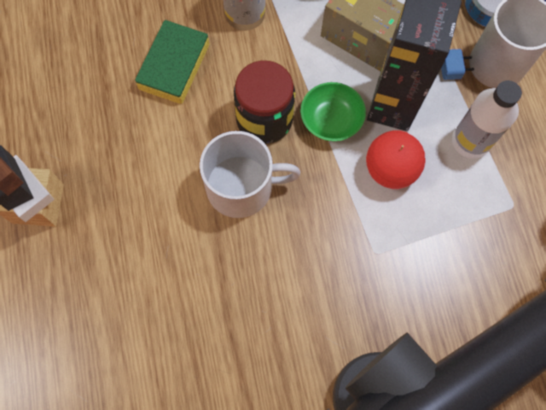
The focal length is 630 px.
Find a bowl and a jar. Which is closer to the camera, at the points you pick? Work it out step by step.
Bowl: pixel (333, 111), depth ≈ 89.1 cm
Jar: pixel (264, 101), depth ≈ 78.9 cm
Comparison: 78.9 < 89.1
Answer: jar
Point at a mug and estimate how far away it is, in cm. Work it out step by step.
Position in the image: (241, 173)
Edge pixels: (214, 139), (267, 201)
Size in the image = √((267 − 214)² + (201 − 139)²) = 82 px
Real size ≈ 10.6 cm
Depth = focal length × real size ÷ size in the image = 630 × 10.6 ÷ 82 = 81.4 cm
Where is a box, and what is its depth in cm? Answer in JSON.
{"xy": [362, 27], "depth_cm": 85.1}
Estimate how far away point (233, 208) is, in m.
0.808
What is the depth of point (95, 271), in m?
0.823
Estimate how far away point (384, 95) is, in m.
0.811
